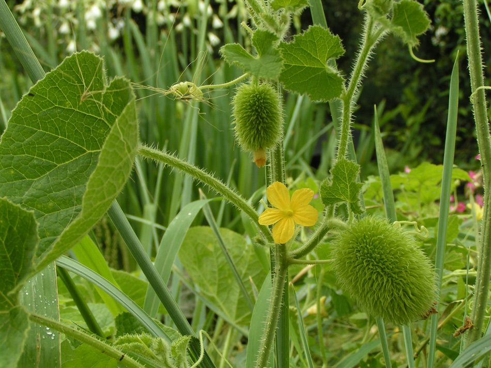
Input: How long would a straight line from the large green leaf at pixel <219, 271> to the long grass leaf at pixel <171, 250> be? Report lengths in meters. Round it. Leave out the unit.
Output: 0.09
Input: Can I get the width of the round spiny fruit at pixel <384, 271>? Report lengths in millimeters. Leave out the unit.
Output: 35
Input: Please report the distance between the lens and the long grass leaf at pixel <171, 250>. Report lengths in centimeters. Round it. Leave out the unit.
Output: 39
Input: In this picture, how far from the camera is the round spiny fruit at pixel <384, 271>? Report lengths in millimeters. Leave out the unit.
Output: 263
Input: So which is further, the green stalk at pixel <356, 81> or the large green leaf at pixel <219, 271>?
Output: large green leaf
